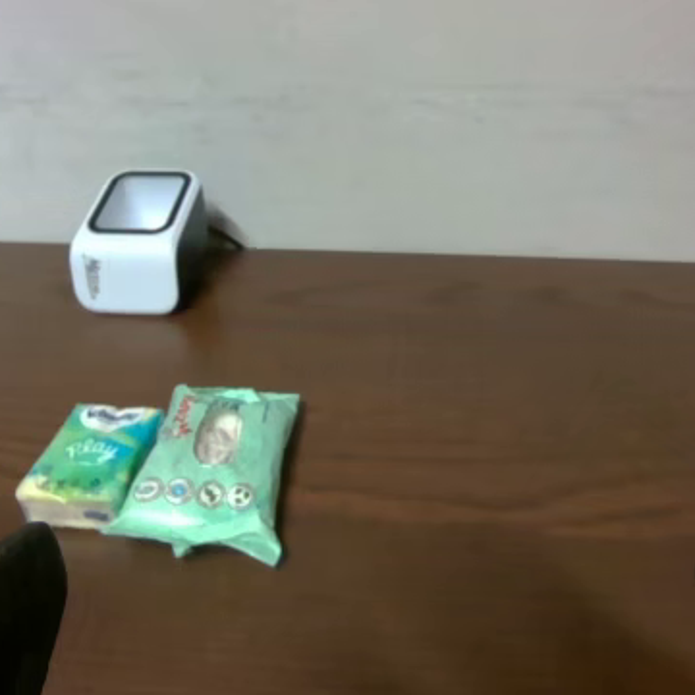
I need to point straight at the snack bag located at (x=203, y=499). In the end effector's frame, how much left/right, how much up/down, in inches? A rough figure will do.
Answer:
left: 3 and down: 5
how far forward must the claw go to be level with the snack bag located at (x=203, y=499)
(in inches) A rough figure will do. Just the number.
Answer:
6
